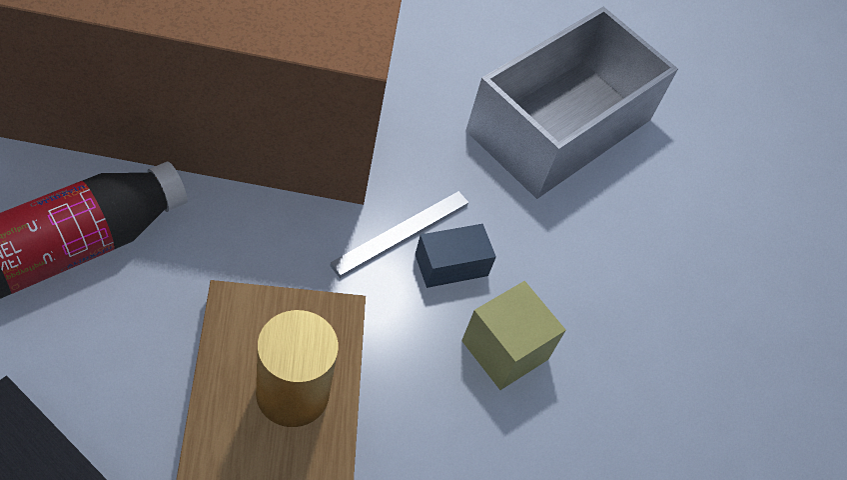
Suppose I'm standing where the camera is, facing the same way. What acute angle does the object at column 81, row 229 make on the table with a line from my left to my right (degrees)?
35
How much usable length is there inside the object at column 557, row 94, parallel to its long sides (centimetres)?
12.3
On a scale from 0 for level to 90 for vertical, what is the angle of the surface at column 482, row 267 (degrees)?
90
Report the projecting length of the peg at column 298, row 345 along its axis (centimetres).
6.1
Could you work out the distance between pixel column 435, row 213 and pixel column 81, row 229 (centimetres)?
23.4
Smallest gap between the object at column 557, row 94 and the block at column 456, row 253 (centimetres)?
6.4
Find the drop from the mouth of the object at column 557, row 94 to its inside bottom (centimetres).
5.4
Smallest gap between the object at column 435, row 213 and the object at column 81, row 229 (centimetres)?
10.1
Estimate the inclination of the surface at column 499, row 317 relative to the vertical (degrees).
90
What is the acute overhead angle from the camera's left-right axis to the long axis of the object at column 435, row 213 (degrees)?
38
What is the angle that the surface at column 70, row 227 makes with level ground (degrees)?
35
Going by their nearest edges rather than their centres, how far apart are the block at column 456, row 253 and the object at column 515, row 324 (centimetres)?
3.0
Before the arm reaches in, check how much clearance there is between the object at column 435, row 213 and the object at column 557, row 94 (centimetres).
4.6
